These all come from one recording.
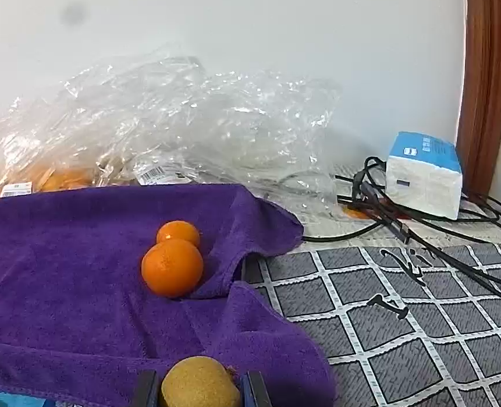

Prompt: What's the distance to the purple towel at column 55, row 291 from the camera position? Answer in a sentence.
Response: Looking through the camera, the purple towel at column 55, row 291 is about 9.5 inches away.

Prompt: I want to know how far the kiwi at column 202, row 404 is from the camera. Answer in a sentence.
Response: The distance from the camera to the kiwi at column 202, row 404 comes out to 3.5 inches.

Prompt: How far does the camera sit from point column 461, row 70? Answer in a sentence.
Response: Point column 461, row 70 appears at a camera distance of 18.5 inches.

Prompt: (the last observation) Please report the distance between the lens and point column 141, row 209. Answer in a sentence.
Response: Point column 141, row 209 has a depth from the camera of 12.9 inches.

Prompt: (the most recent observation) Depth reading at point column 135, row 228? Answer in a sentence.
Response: From where the picture was taken, point column 135, row 228 is about 12.7 inches away.

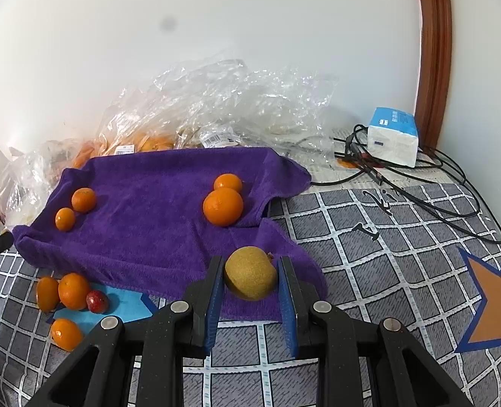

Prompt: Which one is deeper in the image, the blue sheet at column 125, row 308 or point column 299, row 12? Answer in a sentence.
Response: Comparing the blue sheet at column 125, row 308 and point column 299, row 12, the more distant object is point column 299, row 12.

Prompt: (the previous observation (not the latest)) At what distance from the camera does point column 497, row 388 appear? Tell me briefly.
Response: The depth at point column 497, row 388 is 6.6 inches.

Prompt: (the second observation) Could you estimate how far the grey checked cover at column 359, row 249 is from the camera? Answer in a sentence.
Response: From the lens, the grey checked cover at column 359, row 249 is about 8.0 inches away.

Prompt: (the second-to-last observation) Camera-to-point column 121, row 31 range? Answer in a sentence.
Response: From the look of it, point column 121, row 31 is 15.9 inches from the camera.

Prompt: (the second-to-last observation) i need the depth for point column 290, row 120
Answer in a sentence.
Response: The distance between the lens and point column 290, row 120 is 15.3 inches.

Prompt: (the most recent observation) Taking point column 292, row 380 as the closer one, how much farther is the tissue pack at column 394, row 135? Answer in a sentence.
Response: Compared with point column 292, row 380, the tissue pack at column 394, row 135 is farther from the lens by 7.0 inches.

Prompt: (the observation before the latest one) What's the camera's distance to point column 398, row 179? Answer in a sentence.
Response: The z-distance from the camera to point column 398, row 179 is 14.8 inches.

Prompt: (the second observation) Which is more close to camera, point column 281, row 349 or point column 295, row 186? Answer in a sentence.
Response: Out of point column 281, row 349 and point column 295, row 186, closest to the camera is point column 281, row 349.

